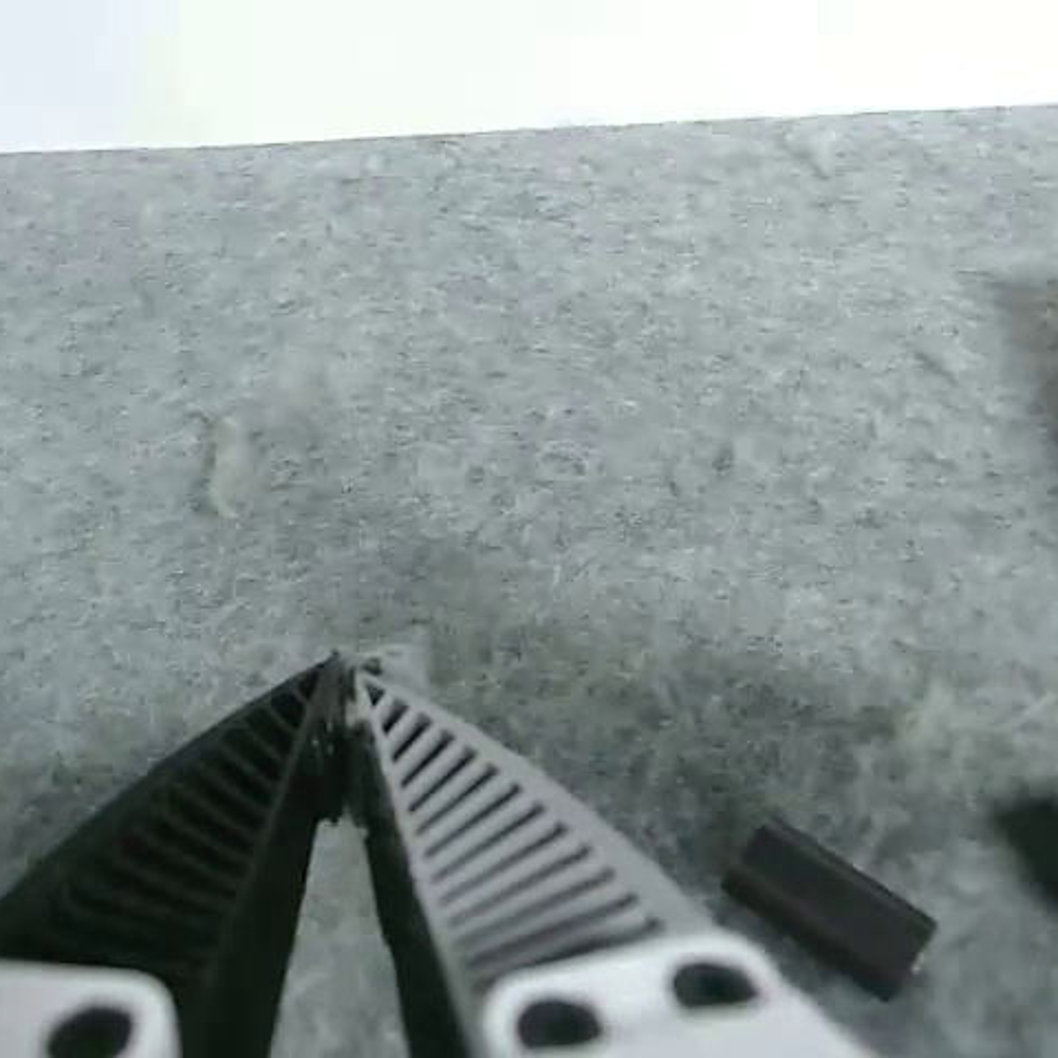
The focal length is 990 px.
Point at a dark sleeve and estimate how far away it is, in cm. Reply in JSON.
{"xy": [823, 902], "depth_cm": 18.0}
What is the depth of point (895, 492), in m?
0.26
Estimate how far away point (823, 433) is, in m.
0.28
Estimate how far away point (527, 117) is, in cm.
41.0
